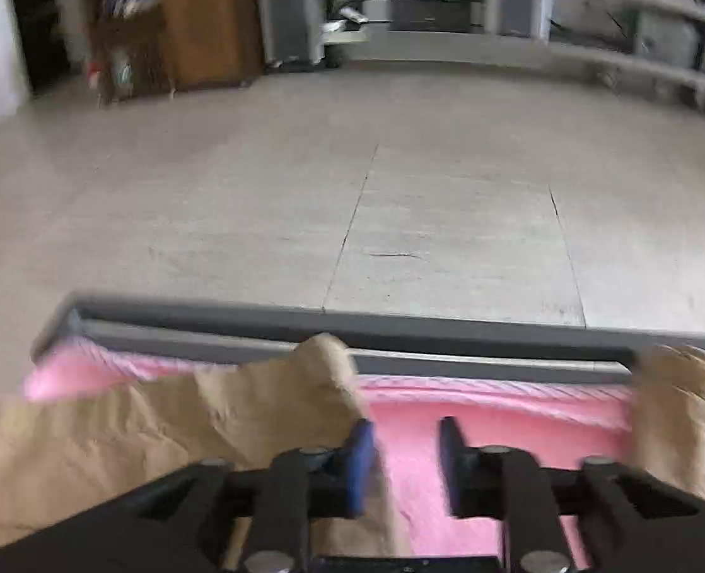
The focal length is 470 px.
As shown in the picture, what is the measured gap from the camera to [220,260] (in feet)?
3.082

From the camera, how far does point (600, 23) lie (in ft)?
4.990

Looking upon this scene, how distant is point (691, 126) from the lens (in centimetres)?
137.3

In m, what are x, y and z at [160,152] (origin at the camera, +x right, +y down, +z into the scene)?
(-0.635, -0.440, 1.404)

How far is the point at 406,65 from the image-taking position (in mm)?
1804

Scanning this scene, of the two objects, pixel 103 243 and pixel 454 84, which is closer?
pixel 103 243

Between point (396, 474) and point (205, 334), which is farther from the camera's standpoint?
point (205, 334)

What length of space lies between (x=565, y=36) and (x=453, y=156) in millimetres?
952

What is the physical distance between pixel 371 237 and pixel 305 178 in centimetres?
31.5

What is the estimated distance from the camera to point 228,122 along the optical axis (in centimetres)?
149.9

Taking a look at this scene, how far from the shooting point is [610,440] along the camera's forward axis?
167mm

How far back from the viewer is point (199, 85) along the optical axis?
177.4 cm

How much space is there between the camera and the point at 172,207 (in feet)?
3.706

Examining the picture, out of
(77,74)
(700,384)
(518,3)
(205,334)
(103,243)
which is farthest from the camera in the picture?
(77,74)

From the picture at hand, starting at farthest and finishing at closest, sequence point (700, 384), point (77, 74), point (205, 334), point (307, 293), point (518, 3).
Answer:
point (77, 74) > point (518, 3) > point (307, 293) > point (205, 334) > point (700, 384)

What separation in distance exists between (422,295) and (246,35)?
4.795 feet

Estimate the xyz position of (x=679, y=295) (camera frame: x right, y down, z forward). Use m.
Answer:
(0.622, 0.008, 0.740)

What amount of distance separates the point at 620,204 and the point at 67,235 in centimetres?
143.6

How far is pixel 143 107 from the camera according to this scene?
1.800 meters

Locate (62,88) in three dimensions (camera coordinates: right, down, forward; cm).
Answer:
(-205.0, -138.3, 258.9)

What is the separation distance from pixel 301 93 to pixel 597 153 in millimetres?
1047

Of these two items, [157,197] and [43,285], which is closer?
[43,285]

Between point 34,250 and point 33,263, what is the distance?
65 millimetres
